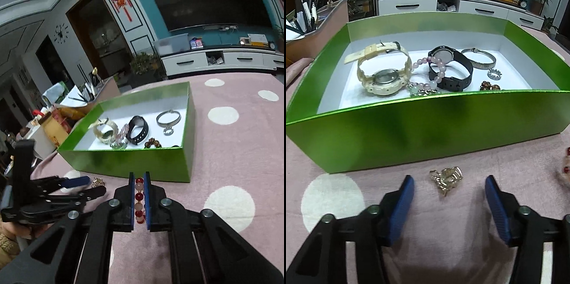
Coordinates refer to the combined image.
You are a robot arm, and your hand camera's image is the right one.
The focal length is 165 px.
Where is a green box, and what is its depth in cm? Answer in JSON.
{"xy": [422, 124], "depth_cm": 10.0}
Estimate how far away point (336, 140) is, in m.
0.089
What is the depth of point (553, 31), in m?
1.907
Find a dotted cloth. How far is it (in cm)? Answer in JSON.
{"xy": [475, 159], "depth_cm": 15.0}
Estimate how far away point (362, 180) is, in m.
0.126
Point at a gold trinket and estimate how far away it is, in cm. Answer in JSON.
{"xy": [446, 178], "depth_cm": 12.6}
